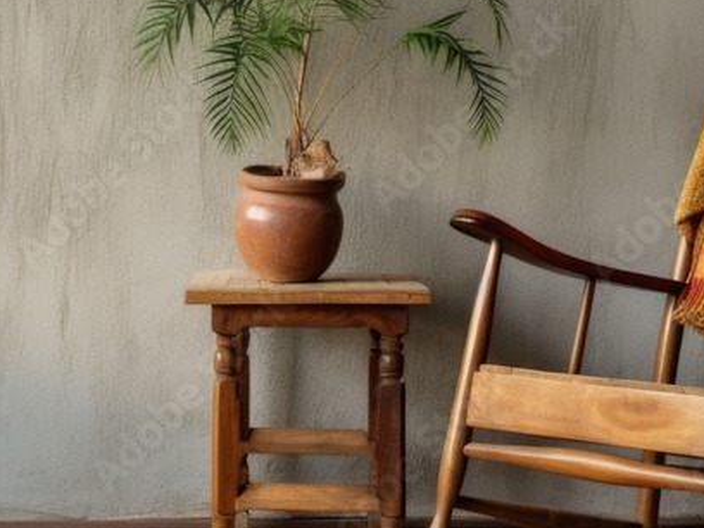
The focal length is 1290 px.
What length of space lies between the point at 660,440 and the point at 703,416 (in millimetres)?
75

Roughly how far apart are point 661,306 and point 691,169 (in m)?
0.39

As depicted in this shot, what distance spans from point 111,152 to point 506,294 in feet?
2.83

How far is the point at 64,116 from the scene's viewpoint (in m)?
2.56

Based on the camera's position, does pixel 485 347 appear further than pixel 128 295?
No

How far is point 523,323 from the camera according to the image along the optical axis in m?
2.69

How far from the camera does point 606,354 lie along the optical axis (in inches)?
107

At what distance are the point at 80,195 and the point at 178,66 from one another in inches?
13.0

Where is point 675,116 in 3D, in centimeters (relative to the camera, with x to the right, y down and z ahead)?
(67, -31, 269)

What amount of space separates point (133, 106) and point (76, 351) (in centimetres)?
51

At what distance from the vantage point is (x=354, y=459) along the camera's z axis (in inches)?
105

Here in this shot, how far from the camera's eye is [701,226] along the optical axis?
2486 mm

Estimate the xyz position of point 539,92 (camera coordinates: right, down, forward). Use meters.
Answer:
(0.38, -0.35, 2.66)

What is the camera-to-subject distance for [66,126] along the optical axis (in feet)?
8.42

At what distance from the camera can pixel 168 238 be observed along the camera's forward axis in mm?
2612

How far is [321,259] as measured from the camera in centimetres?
233

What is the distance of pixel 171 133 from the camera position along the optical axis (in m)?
2.59

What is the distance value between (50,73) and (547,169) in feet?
3.40

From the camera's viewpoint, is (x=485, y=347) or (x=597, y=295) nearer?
(x=485, y=347)

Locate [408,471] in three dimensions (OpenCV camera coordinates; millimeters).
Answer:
(113, 426, 2706)
